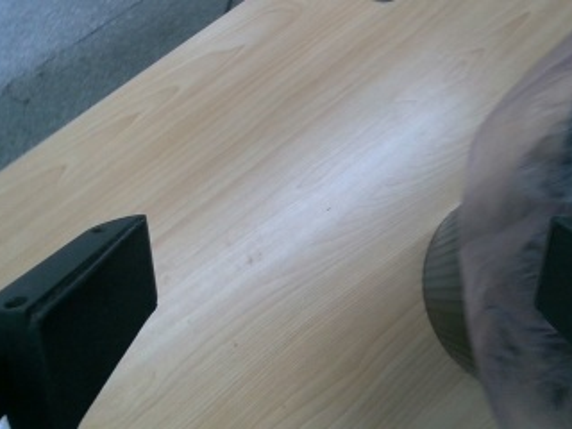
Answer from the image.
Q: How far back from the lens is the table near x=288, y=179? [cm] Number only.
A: 39.3
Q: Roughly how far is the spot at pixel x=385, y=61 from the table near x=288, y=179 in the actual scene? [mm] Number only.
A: 168
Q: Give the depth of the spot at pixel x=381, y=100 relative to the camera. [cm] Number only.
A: 40.3
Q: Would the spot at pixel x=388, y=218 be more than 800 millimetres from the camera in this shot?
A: nope
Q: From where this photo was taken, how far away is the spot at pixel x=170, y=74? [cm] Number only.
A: 42.8
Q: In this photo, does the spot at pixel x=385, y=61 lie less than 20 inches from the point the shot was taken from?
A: yep
